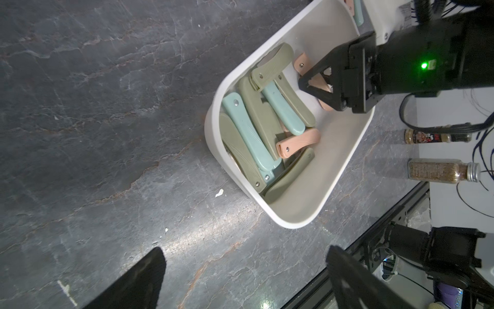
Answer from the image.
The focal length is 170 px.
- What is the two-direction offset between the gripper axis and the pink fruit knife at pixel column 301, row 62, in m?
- It's 0.081 m to the right and 0.088 m up in the gripper's frame.
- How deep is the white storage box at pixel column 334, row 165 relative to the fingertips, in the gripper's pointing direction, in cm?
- Approx. 12.6 cm.
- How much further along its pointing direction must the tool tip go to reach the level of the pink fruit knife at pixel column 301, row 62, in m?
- 0.215 m more.
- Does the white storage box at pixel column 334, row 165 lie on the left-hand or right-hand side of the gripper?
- Right, as far as I can tell.
